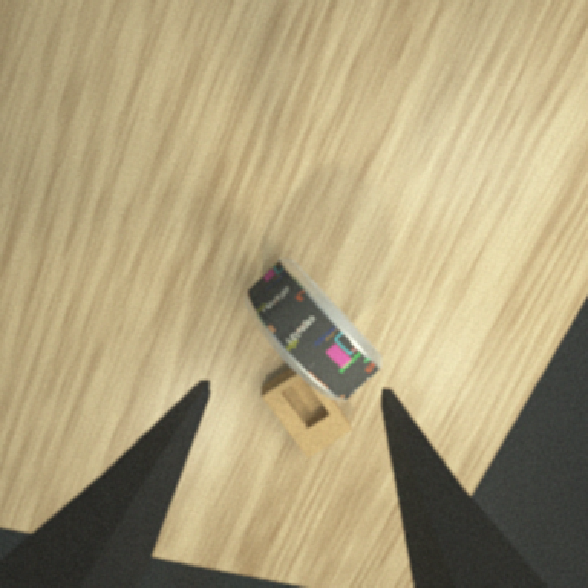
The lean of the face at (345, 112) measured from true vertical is 90°.
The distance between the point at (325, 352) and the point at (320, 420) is 11 centimetres.
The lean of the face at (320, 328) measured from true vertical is 73°.
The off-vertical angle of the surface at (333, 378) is 74°.
